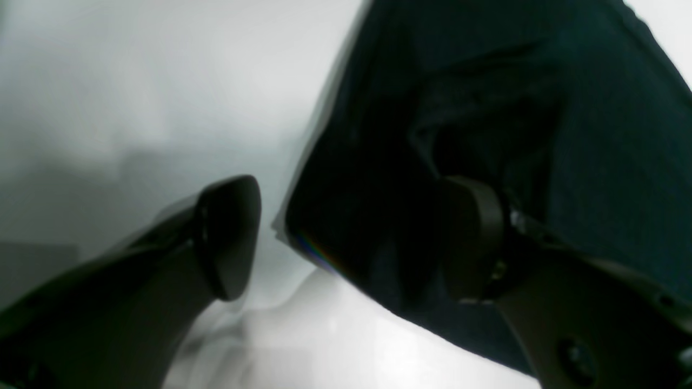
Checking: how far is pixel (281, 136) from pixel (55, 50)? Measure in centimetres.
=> approximately 8.7 cm
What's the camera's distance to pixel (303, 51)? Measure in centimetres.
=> approximately 13.5 cm
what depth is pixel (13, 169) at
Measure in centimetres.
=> approximately 9.7 cm
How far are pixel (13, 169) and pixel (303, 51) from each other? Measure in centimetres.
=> approximately 11.5 cm
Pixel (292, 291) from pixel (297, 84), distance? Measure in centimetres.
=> approximately 8.9 cm
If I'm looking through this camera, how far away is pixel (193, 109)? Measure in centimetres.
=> approximately 11.6 cm
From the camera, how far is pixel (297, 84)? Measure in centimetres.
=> approximately 13.1 cm
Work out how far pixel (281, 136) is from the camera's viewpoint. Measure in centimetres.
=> approximately 12.5 cm
